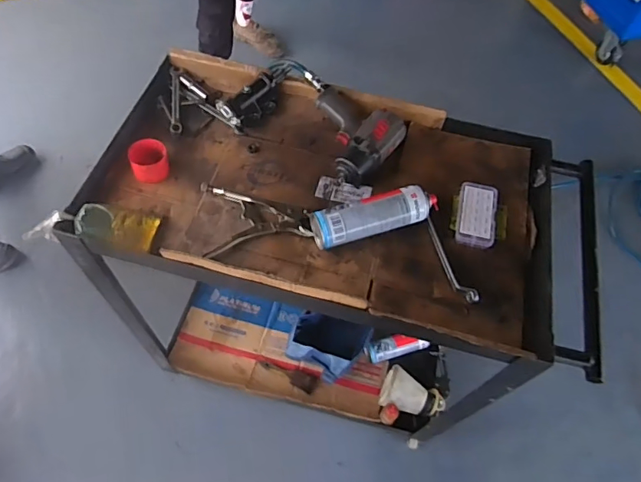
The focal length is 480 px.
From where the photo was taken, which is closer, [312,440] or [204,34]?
[312,440]

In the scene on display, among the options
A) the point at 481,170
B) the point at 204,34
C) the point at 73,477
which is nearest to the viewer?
the point at 481,170

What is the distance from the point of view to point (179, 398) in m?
1.484

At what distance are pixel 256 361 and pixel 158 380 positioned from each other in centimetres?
31.4

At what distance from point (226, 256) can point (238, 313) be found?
32.15 inches

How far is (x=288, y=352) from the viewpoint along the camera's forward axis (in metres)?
1.430

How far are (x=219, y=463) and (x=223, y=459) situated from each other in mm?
15

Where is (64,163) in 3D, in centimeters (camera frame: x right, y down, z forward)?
(-103.9, -31.2, 193.4)

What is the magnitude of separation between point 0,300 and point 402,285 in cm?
148.4

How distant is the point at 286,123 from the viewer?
0.962 meters

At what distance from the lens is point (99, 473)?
139.0 centimetres

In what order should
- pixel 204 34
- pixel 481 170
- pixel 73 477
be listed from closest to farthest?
pixel 481 170 → pixel 73 477 → pixel 204 34

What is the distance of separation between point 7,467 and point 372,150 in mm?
1400

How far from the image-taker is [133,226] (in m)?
0.818

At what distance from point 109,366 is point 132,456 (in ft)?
0.920

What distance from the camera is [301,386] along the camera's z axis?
4.849 ft

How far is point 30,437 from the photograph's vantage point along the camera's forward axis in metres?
1.425

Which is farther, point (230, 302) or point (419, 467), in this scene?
point (419, 467)

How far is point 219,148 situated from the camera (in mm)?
933

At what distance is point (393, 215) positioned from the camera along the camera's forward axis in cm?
80.1

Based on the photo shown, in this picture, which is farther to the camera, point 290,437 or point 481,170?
point 290,437

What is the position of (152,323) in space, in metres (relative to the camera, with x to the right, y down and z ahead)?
(-0.504, 0.247, 1.430)

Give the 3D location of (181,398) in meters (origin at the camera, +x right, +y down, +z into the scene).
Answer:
(-0.433, 0.490, 1.485)
